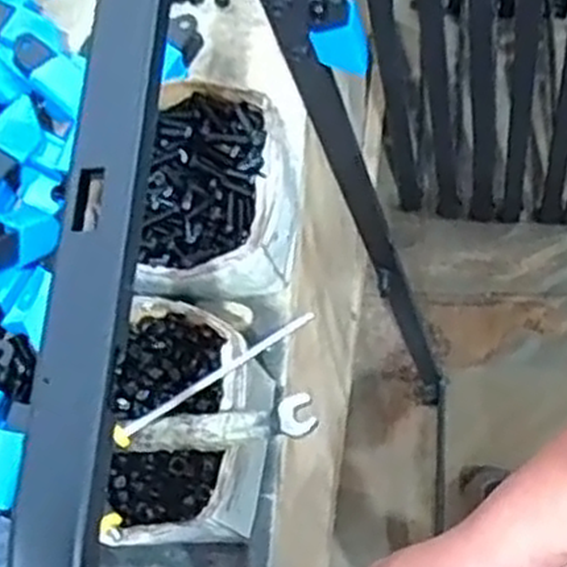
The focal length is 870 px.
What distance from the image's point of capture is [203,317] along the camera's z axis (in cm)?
62.1

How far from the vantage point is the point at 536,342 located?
1415 mm

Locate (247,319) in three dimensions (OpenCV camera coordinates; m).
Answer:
(-0.026, 0.030, 0.690)

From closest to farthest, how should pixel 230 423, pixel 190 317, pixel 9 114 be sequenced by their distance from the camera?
pixel 230 423 < pixel 190 317 < pixel 9 114

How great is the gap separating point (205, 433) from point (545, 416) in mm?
952

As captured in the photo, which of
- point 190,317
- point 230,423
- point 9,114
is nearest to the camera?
point 230,423

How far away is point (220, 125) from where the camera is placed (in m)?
0.696

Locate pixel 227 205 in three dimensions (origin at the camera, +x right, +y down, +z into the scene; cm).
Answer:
(-3.8, -5.5, 66.2)

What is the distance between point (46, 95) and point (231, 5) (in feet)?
0.603

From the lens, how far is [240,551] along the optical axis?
24.01 inches

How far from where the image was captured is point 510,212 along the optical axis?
4.981 feet

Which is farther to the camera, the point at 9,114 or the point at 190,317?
the point at 9,114

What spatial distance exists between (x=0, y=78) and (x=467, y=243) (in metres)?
0.931

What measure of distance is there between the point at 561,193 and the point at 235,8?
0.880 metres

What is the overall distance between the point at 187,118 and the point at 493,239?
926 mm

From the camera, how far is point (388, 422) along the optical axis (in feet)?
4.552

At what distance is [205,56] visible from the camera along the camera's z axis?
81.8cm

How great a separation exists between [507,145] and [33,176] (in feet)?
3.273

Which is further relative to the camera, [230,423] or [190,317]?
[190,317]

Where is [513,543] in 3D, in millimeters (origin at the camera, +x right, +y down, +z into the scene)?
(113, 128, 406)

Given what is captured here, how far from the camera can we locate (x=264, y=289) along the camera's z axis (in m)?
0.681

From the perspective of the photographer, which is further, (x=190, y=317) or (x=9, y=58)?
(x=9, y=58)

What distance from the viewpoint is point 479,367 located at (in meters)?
1.409
